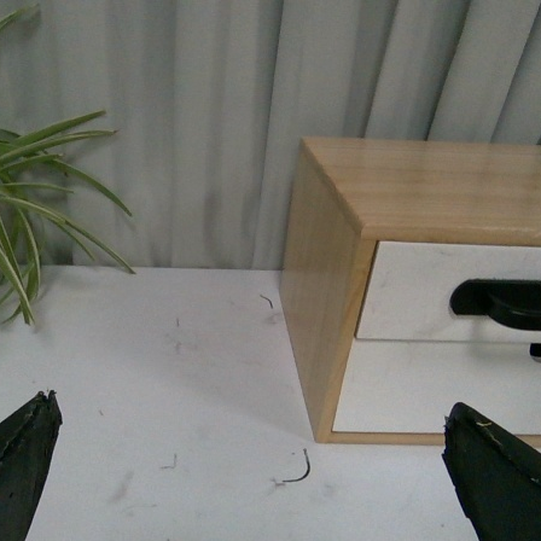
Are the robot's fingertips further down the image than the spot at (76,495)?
No.

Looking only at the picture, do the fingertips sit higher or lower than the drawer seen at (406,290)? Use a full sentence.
In the picture, the fingertips appear lower than the drawer seen at (406,290).

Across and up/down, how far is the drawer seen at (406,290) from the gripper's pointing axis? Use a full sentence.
The in-plane displacement from the gripper axis to the drawer seen at (406,290) amounts to 13.5 cm to the right and 9.6 cm down.

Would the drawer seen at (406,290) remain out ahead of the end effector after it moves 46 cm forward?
No

